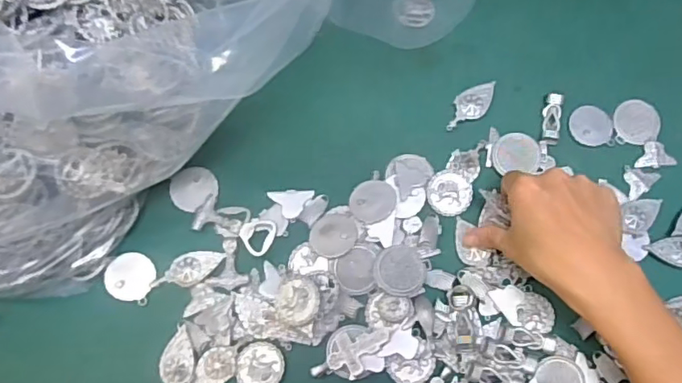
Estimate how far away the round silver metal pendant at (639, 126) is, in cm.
48.2
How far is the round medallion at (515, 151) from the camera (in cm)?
46.7
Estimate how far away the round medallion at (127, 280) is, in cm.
43.2
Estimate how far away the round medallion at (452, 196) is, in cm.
45.8
